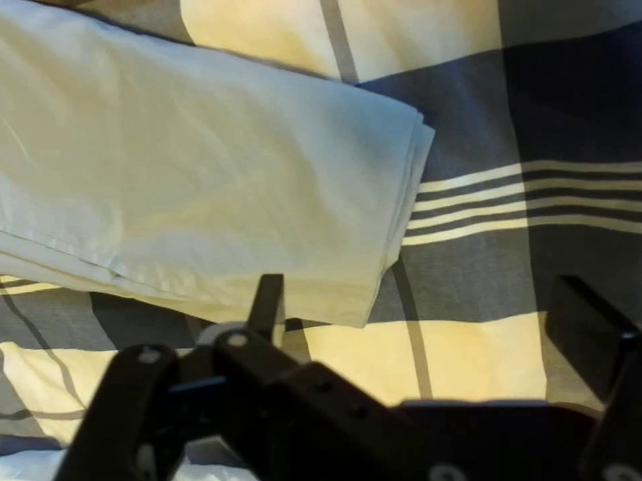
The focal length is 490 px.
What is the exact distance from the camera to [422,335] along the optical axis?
32.3 centimetres

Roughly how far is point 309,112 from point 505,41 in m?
0.100

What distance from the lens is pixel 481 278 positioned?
292 mm

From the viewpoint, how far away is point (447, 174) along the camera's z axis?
26.8cm

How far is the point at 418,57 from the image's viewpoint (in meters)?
0.246

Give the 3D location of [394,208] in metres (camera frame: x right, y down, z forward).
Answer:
(0.038, -0.017, 0.255)

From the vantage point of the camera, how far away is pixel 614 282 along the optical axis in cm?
26.6

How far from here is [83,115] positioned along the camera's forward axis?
0.293 metres

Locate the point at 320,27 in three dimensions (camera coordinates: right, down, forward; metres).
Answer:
(0.000, -0.108, 0.249)

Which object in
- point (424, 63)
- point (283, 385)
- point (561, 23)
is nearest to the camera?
point (283, 385)

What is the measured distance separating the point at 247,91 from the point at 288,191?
0.186ft

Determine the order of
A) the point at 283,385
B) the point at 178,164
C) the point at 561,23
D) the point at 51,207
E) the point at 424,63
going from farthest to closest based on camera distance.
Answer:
the point at 51,207, the point at 178,164, the point at 424,63, the point at 561,23, the point at 283,385

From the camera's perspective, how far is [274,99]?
257mm

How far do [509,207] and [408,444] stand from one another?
0.220 metres

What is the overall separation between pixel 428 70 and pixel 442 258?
108 mm

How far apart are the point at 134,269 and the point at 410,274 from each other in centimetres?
17.7

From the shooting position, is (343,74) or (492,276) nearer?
(343,74)

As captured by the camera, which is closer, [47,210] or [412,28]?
[412,28]

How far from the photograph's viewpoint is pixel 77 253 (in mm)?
330

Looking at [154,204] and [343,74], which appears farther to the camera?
[154,204]

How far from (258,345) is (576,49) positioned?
204 millimetres

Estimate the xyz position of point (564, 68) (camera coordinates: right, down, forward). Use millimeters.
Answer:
(114, -80, 229)

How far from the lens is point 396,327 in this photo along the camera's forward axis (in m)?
0.326
